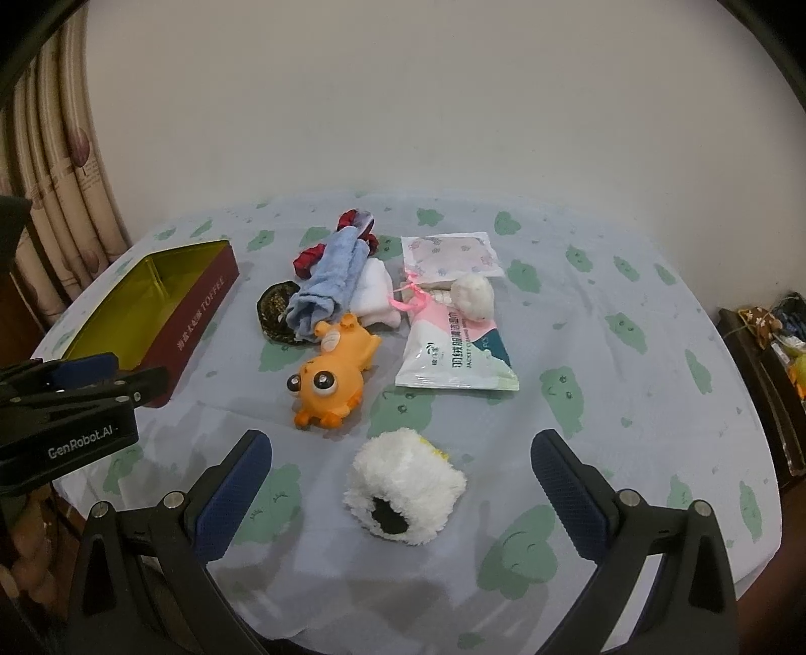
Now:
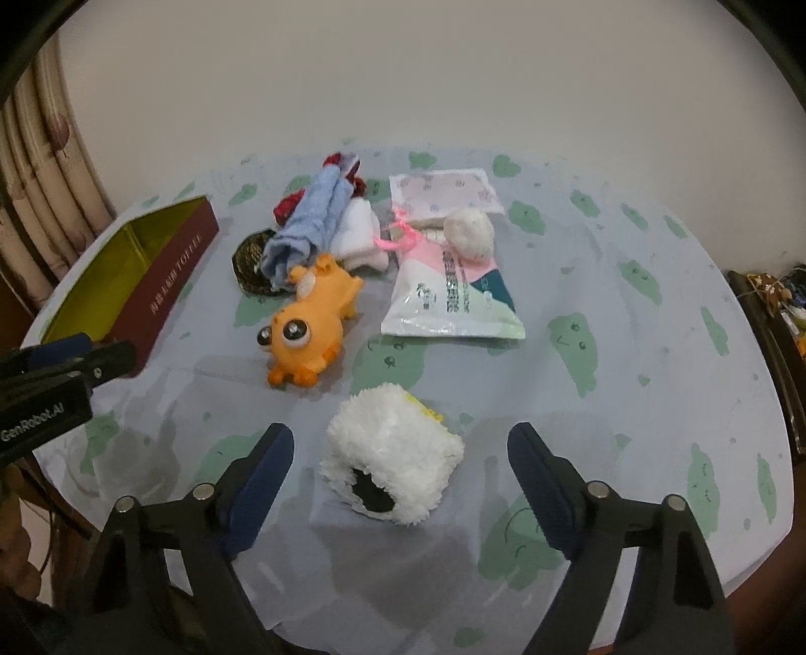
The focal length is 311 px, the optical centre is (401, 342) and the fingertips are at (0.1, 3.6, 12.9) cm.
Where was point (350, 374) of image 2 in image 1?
[368, 418]
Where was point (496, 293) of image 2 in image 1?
[494, 351]
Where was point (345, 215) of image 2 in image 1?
[362, 275]
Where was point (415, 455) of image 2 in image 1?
[427, 486]
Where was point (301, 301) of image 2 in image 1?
[326, 353]
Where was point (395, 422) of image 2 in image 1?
[411, 458]
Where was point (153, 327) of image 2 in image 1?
[179, 362]
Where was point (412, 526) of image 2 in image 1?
[422, 545]
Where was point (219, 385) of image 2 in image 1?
[249, 423]
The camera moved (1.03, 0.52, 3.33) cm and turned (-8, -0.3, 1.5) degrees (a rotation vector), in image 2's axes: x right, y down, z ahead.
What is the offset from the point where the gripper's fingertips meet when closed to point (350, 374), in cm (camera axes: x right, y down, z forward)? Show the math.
In image 1: (368, 418)
Lens distortion: small
Without the rotation = (368, 418) rotated by (8, 0.3, -1.5) degrees = (372, 374)
Disparity in x = 372 - 350 = 22 px
Pixels from centre = 372 - 401 = -29 px
Depth = (focal length * move right - pixels from centre * move ahead) / disparity = (311 * 1.03 - (-29) * 3.33) / 22 = (320.33 - (-96.57)) / 22 = 416.9 / 22 = 18.9 cm
Right of the camera = (x - centre x) * depth / focal length = (350 - 401) * 18.9 / 311 = -3.1 cm
Down from the camera = (y - centre y) * depth / focal length = (374 - 342) * 18.9 / 311 = 1.9 cm
From the fingertips = (right, down, depth) - fingertips = (-3.1, 1.9, 18.9) - (0.1, 3.6, 12.9) = (-3.2, -1.7, 6.0) cm
Would closing now pinch that exact spot? no
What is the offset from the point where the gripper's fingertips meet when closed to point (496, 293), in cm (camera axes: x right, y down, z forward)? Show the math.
In image 1: (494, 351)
Lens distortion: too large to triangulate
Estimated depth ~ 21.0 cm
Right of the camera ~ 6.7 cm
Down from the camera ~ -3.4 cm
From the fingertips = (right, down, depth) - fingertips = (6.7, -3.4, 21.0) - (0.1, 3.6, 12.9) = (6.6, -7.0, 8.1) cm
Would closing now pinch that exact spot? no
